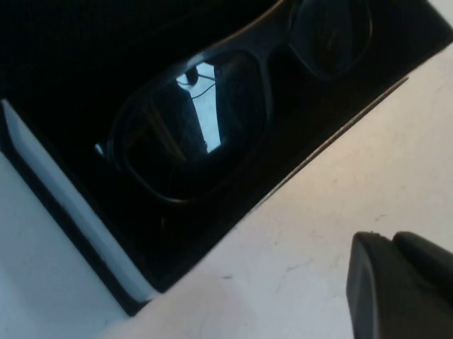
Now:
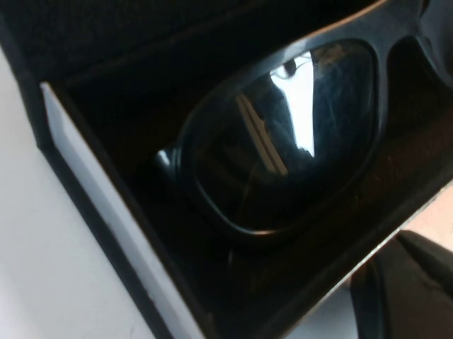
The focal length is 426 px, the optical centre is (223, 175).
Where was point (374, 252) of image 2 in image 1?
moved
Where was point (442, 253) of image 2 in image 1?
on the gripper
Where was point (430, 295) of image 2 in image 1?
on the gripper
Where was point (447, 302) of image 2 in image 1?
on the gripper
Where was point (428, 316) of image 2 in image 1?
on the gripper
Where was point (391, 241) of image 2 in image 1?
on the gripper
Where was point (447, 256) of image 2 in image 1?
on the gripper
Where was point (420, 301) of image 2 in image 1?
on the gripper
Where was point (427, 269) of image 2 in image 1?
on the gripper
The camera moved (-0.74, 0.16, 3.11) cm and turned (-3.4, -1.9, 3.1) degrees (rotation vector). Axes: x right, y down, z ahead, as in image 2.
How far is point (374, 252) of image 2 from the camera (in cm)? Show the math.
Same point in image 1: it moved, so can't triangulate
Depth by eye: about 9.3 cm
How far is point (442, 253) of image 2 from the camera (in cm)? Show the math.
Same point in image 1: it moves with the camera, so can't triangulate
Depth by eye: about 9.4 cm
